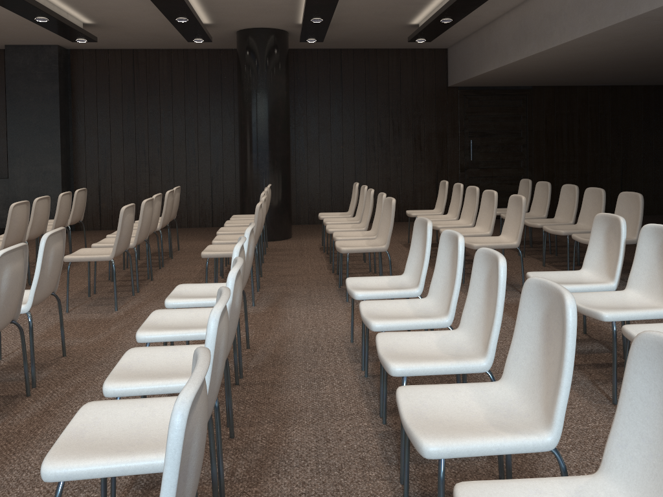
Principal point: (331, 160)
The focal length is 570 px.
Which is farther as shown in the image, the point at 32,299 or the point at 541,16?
the point at 541,16

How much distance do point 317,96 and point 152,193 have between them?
3377mm

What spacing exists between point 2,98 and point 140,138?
240 cm

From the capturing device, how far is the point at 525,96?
10.5 m

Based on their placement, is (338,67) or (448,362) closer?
(448,362)

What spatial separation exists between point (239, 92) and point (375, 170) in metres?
3.04

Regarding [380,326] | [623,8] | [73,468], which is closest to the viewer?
[73,468]

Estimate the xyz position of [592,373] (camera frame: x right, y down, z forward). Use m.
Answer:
(1.56, 1.27, 3.40)

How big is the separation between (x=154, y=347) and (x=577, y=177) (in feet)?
31.8

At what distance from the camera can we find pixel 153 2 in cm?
591

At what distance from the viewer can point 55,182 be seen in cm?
944

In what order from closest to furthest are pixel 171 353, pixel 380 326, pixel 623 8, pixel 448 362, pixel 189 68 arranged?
pixel 448 362, pixel 171 353, pixel 380 326, pixel 623 8, pixel 189 68

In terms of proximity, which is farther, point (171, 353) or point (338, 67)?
point (338, 67)

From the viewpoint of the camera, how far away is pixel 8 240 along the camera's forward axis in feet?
18.0

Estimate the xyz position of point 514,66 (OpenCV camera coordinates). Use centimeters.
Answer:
(253, -131, 784)

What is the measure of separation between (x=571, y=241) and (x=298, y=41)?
5213 mm

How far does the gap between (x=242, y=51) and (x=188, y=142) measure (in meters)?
2.35

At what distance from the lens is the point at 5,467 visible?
248cm

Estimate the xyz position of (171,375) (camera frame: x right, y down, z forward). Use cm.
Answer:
(-64, 87, 229)

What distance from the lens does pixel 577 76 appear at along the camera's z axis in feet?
30.1

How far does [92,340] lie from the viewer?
4.15m

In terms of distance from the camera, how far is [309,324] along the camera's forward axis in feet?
14.5

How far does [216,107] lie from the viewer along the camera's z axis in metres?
10.0
